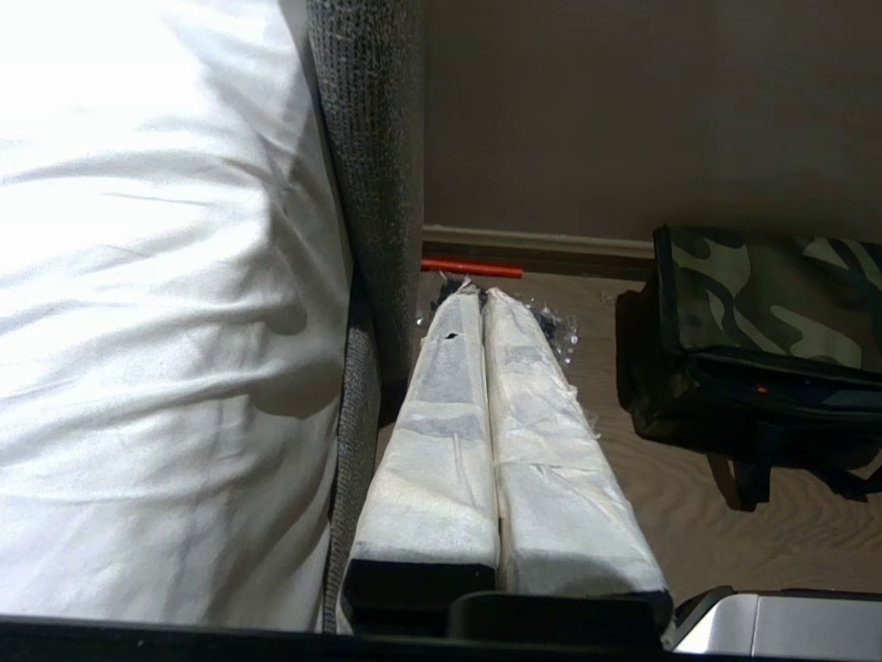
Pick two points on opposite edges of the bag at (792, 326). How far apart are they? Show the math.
Real span ~ 29.3 cm
Endpoints: (782, 465), (799, 237)
Span in pixels = sqrt((799 - 782)**2 + (465 - 237)**2) = 229 px
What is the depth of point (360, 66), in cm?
29.1
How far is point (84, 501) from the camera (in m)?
0.195
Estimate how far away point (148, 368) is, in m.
0.219
